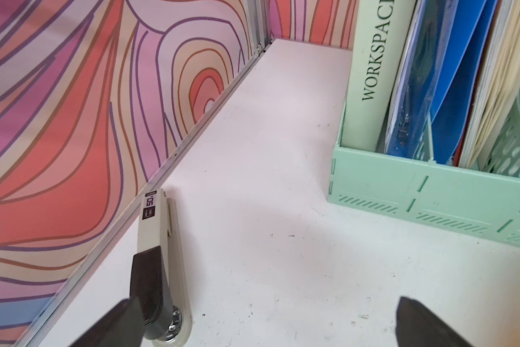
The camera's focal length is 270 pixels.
### Tell me how far the end effector's fingertips are from the stapler located at [156, 258]. (in m)
0.180

